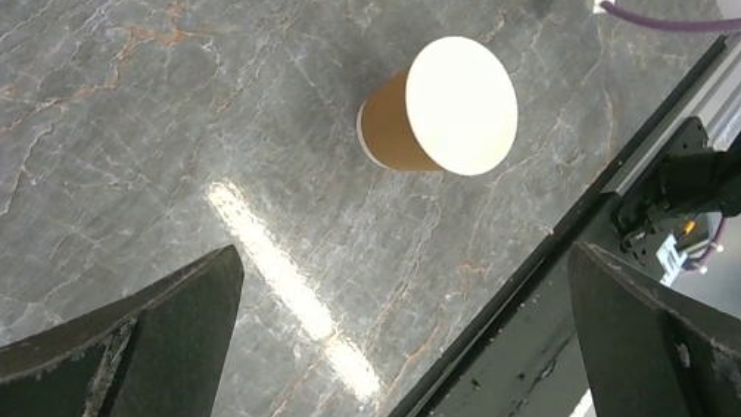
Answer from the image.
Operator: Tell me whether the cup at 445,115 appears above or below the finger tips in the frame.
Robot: above
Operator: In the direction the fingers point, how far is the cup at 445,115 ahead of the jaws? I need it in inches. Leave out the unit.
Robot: 7.1
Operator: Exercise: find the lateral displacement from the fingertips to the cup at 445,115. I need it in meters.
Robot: 0.024 to the right
